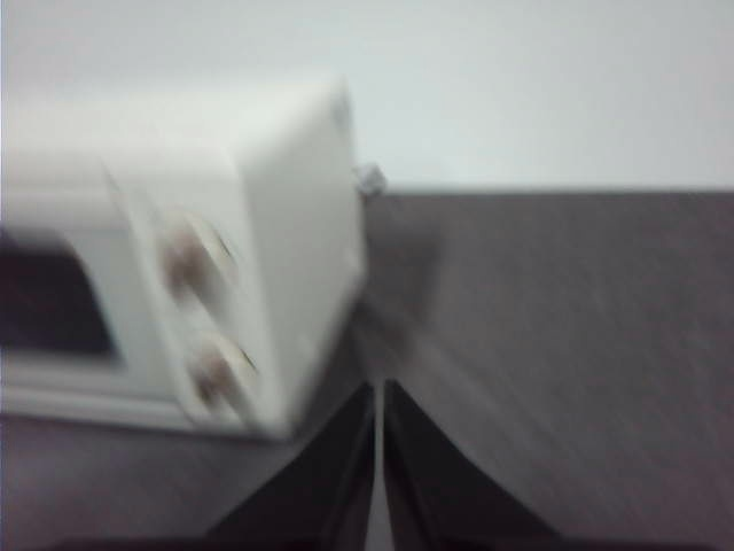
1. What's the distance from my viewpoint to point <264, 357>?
approximately 27.9 centimetres
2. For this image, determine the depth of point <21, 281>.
approximately 28.9 centimetres
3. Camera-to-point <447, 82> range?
approximately 64.2 centimetres
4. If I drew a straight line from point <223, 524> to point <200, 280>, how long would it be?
approximately 19.6 centimetres
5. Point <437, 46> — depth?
approximately 62.5 centimetres
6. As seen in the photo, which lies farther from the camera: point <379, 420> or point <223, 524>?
point <379, 420>
